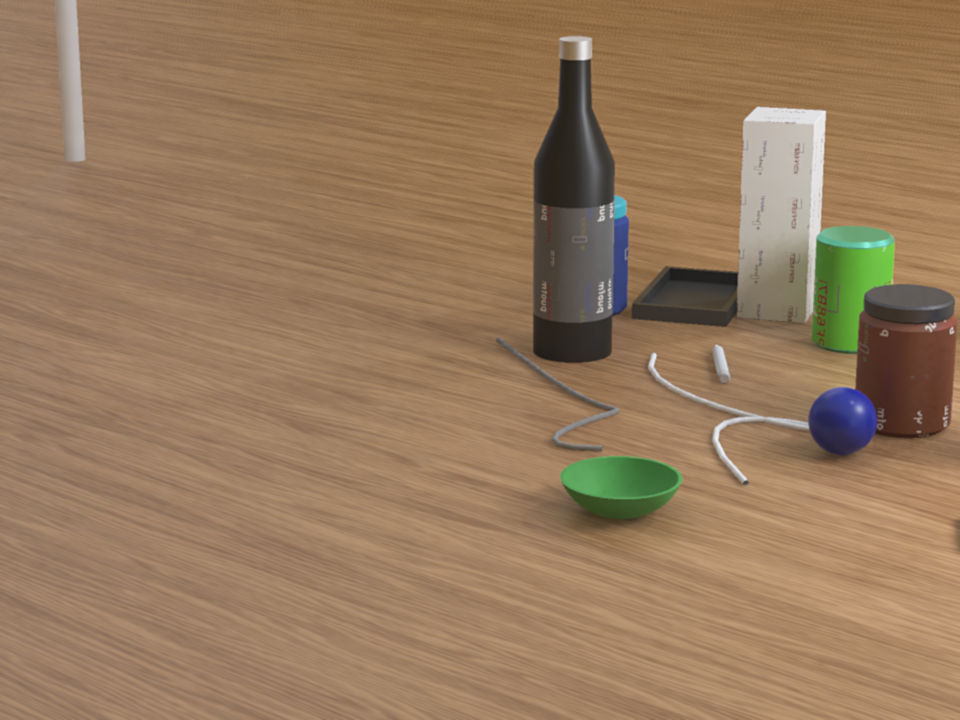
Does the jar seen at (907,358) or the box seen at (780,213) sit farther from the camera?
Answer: box
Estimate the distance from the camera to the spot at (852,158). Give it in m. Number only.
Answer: 2.93
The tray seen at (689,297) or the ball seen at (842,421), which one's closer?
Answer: ball
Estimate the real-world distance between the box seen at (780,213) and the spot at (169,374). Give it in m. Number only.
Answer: 0.62
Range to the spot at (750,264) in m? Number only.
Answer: 2.19
